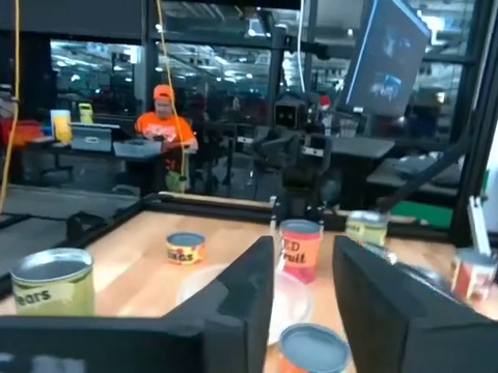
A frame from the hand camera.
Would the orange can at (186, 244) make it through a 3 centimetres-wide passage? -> No.
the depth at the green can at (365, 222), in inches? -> About 21.3 inches.
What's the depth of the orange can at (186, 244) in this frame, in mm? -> About 549 millimetres.
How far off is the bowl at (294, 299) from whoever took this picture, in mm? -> About 419 millimetres.
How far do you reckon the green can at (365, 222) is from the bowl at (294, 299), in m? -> About 0.193 metres.
